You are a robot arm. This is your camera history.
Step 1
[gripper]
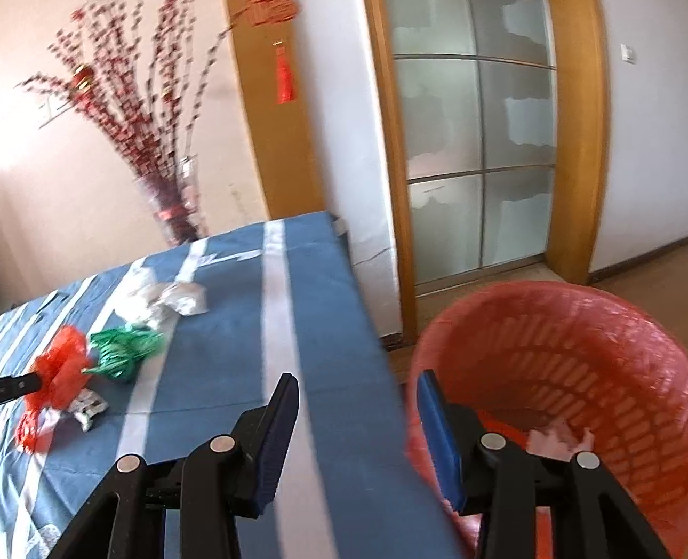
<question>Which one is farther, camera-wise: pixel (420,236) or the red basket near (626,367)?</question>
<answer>Pixel (420,236)</answer>
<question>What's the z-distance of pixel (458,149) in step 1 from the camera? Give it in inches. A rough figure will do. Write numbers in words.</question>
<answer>Forty-nine inches</answer>
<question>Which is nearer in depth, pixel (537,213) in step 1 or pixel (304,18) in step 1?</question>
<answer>Pixel (304,18) in step 1</answer>
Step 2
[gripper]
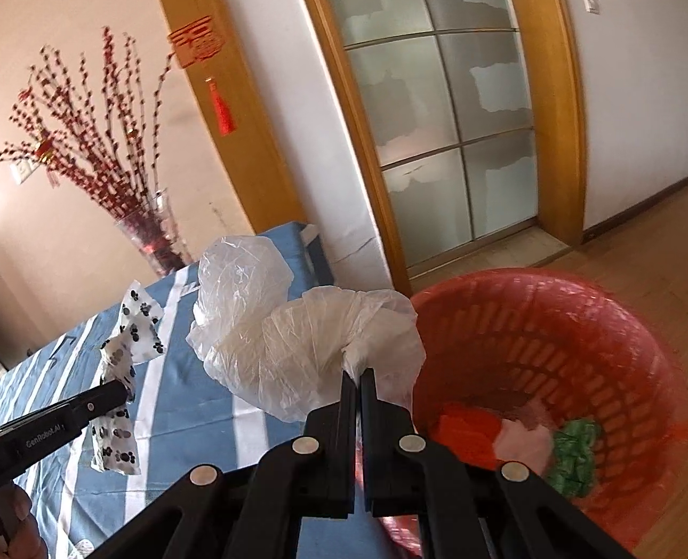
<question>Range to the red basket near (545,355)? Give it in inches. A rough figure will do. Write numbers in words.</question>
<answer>Thirteen inches</answer>
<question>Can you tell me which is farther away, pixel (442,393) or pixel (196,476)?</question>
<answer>Pixel (442,393)</answer>
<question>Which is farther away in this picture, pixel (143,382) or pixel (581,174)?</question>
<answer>Pixel (581,174)</answer>
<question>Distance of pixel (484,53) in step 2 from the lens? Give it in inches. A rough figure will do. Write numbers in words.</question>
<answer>Forty-three inches</answer>
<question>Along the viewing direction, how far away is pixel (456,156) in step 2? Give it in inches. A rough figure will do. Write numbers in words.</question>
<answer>Fifty-two inches</answer>
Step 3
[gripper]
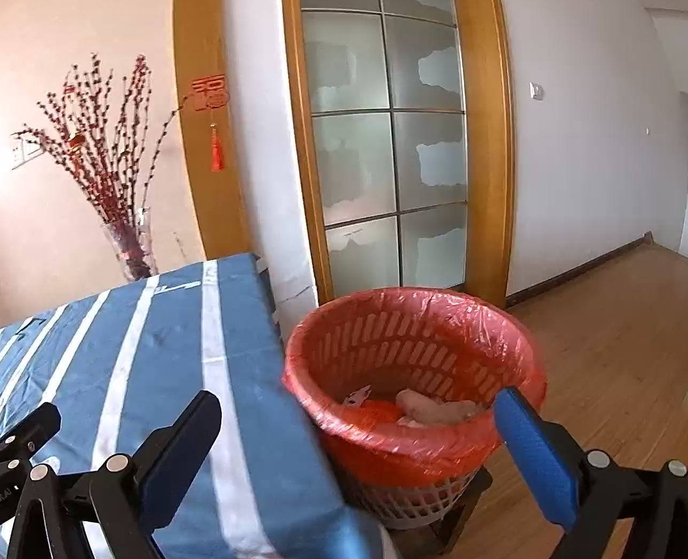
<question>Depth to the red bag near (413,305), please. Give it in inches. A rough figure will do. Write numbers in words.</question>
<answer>Nineteen inches</answer>
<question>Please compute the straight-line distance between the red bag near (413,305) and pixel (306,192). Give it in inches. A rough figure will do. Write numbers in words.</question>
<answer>Twenty-nine inches</answer>
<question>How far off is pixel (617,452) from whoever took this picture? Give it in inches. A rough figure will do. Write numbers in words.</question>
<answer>Thirty inches</answer>
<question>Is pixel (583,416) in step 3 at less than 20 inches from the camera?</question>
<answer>No</answer>
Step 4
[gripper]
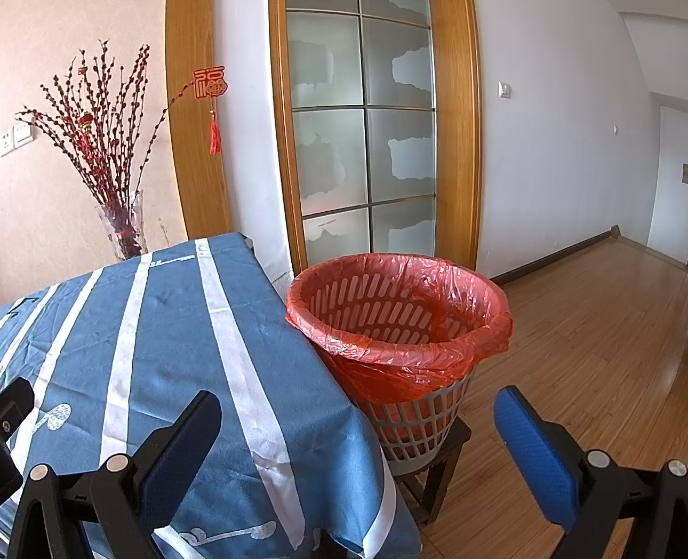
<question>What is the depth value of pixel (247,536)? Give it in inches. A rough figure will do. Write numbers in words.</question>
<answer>Ten inches</answer>
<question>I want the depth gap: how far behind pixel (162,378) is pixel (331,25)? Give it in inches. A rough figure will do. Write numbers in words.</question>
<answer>Thirty-seven inches</answer>
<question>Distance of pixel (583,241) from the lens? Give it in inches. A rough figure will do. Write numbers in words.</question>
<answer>Ninety-five inches</answer>
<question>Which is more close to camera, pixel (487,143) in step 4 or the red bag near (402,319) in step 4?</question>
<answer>The red bag near (402,319) in step 4</answer>
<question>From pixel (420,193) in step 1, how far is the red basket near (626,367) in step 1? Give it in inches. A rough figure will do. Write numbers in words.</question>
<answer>Forty-six inches</answer>
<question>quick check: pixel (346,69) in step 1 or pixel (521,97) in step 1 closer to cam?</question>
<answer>Pixel (346,69) in step 1</answer>
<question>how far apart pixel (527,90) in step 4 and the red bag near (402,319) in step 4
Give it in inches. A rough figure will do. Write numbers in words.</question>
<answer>Seventy-two inches</answer>
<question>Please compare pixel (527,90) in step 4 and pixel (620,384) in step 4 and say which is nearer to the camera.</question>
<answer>Pixel (620,384) in step 4</answer>
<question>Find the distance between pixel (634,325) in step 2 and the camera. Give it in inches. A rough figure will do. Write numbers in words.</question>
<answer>Eight inches</answer>
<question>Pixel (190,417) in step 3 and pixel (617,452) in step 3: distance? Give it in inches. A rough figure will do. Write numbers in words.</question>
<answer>Fifty-four inches</answer>
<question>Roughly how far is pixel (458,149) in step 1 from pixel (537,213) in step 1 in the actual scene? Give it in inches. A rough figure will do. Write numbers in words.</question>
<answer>Twenty-four inches</answer>
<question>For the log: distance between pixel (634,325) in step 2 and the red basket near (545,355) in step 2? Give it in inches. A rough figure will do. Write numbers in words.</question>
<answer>Five inches</answer>
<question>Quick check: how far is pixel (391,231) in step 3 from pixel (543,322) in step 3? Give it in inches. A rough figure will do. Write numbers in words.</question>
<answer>Thirty-nine inches</answer>
